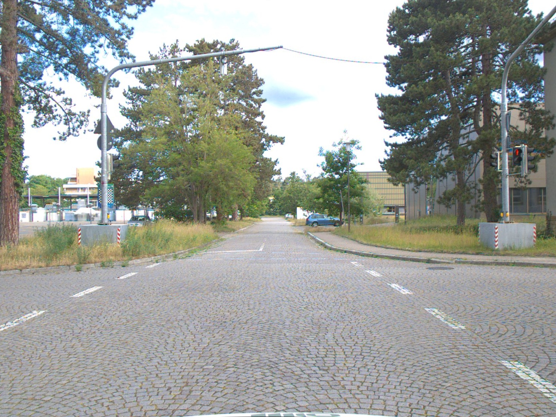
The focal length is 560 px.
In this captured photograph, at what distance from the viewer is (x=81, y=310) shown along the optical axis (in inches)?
351

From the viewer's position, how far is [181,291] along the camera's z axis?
10.9 meters

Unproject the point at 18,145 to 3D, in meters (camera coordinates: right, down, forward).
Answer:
(-8.85, -2.06, 18.96)

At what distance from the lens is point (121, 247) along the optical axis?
59.7ft

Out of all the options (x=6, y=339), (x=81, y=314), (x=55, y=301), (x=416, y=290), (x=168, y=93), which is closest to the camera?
(x=6, y=339)

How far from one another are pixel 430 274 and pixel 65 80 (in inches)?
641

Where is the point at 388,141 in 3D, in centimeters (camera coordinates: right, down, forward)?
(726, -420, 3713)

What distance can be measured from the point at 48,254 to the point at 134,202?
38901 millimetres

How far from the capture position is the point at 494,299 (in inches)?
386

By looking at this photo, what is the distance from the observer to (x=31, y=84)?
23.6 meters

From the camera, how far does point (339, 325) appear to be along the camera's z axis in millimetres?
7472

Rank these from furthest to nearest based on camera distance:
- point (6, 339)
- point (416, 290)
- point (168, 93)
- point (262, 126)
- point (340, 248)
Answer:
point (262, 126)
point (168, 93)
point (340, 248)
point (416, 290)
point (6, 339)

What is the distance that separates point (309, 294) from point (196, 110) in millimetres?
47536

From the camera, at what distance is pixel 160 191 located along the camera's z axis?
2293 inches

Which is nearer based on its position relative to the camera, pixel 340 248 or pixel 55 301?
pixel 55 301

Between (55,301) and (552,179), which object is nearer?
(55,301)

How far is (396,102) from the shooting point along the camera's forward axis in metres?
37.1

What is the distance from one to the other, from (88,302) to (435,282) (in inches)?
275

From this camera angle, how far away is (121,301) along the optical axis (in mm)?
9893

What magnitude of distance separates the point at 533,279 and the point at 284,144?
167 ft

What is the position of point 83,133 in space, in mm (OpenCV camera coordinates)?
(-8870, -3249, 25404)

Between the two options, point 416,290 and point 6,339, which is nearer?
point 6,339

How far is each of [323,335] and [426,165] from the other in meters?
27.2
